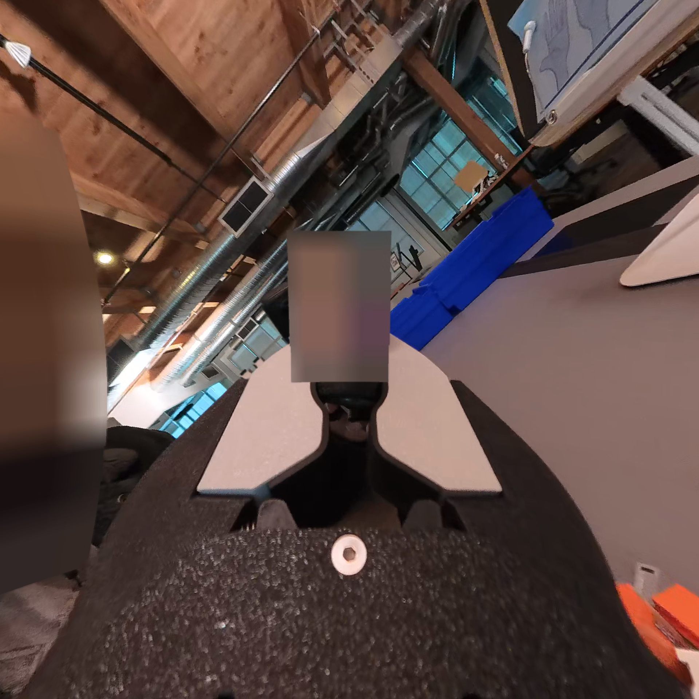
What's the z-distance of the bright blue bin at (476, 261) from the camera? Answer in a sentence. The camera is 65.6 cm from the bright blue bin at (476, 261).
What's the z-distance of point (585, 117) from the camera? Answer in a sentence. The camera is 27.8 cm from point (585, 117).
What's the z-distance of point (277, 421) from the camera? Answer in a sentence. The camera is 8.0 cm from point (277, 421).
